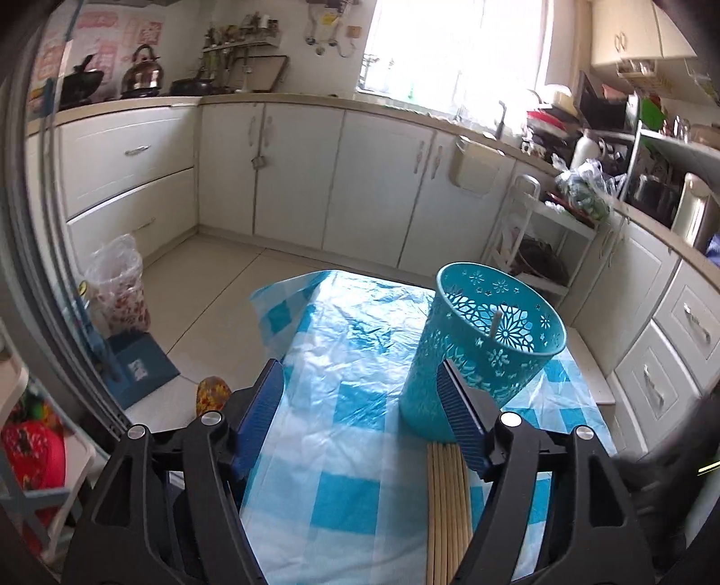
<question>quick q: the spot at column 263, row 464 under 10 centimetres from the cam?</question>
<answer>no</answer>
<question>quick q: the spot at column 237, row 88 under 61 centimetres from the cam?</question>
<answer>no</answer>
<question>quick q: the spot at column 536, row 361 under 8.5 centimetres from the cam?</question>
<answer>no</answer>
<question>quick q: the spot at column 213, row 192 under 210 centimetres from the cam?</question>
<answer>yes</answer>
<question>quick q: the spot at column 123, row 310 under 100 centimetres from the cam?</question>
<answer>yes</answer>
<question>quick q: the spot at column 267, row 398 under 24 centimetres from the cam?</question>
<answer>yes</answer>
